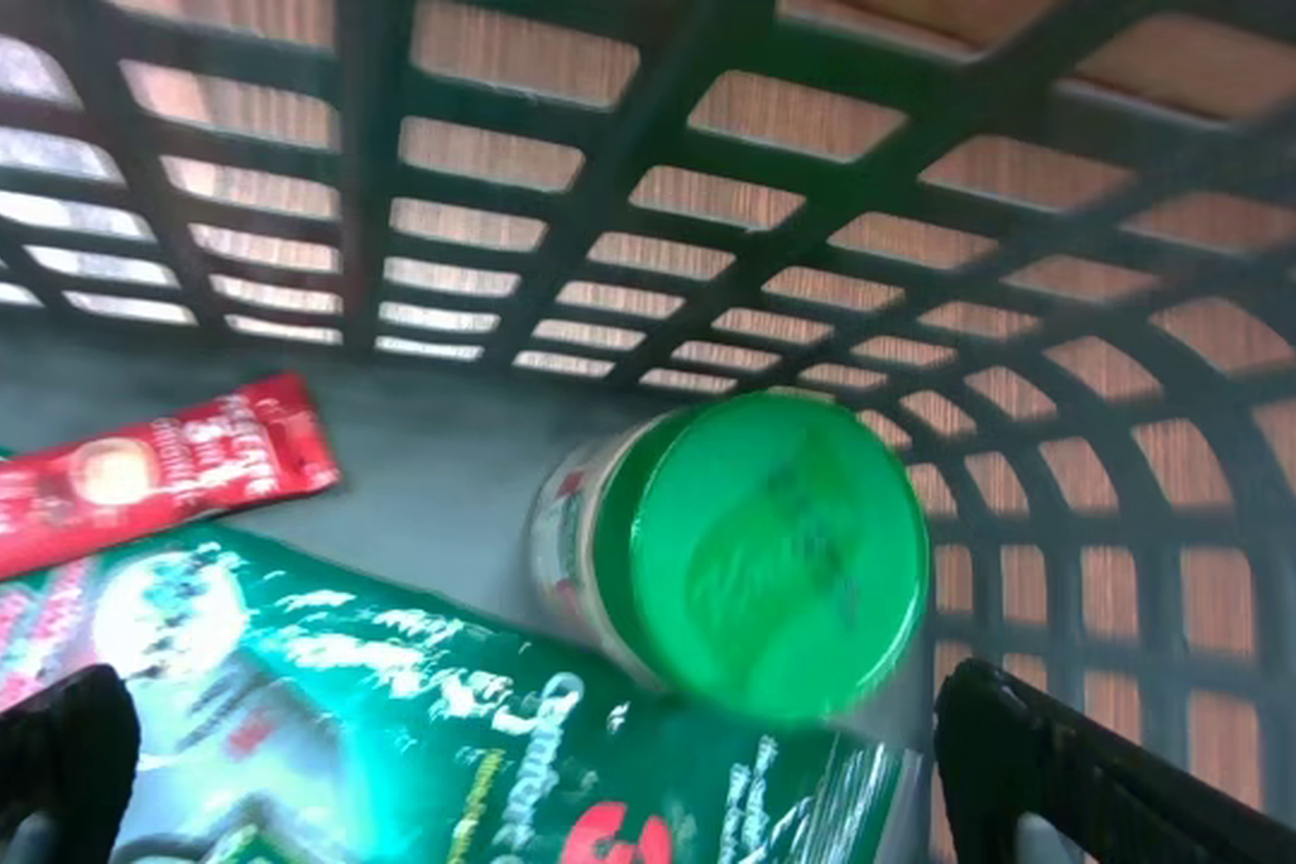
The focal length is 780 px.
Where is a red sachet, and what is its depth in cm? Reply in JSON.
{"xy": [61, 502], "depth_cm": 19.1}
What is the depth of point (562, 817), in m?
0.210
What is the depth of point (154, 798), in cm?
19.1
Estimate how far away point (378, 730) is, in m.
0.204
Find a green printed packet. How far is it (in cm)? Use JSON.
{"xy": [370, 718], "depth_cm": 20.4}
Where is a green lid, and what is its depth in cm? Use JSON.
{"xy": [778, 558], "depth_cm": 15.1}
